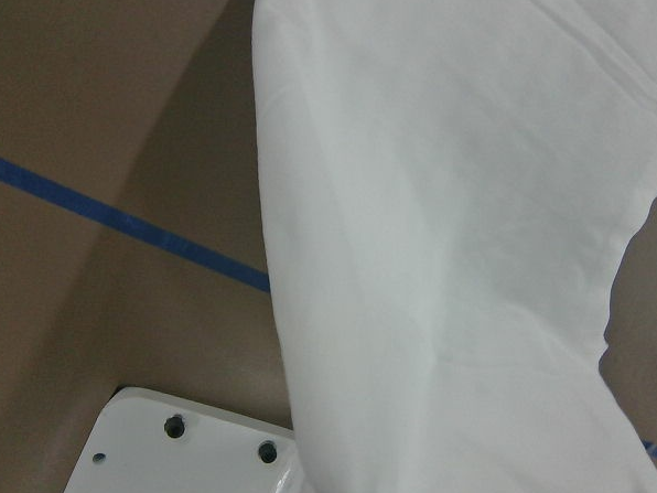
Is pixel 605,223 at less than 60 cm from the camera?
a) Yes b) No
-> a
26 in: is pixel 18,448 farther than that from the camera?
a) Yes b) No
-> b
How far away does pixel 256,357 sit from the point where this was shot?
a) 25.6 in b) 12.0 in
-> b
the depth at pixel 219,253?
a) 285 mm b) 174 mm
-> a
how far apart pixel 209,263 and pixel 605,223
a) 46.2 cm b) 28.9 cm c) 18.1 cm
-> b
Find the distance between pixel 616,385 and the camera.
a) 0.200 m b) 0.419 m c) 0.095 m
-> b
